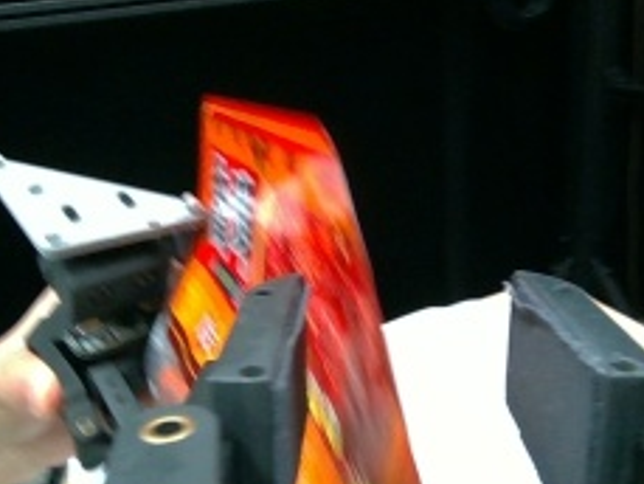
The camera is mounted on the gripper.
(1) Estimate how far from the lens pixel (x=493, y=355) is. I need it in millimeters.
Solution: Pixel (x=493, y=355) sits about 594 millimeters away.
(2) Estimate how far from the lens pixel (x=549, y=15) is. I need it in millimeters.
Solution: Pixel (x=549, y=15) sits about 1489 millimeters away.
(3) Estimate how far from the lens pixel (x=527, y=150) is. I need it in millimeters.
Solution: Pixel (x=527, y=150) sits about 1592 millimeters away.
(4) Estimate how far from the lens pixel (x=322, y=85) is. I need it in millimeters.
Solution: Pixel (x=322, y=85) sits about 1299 millimeters away.
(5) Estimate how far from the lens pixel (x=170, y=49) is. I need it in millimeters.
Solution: Pixel (x=170, y=49) sits about 1142 millimeters away.
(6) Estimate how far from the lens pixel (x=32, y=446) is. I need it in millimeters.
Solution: Pixel (x=32, y=446) sits about 322 millimeters away.
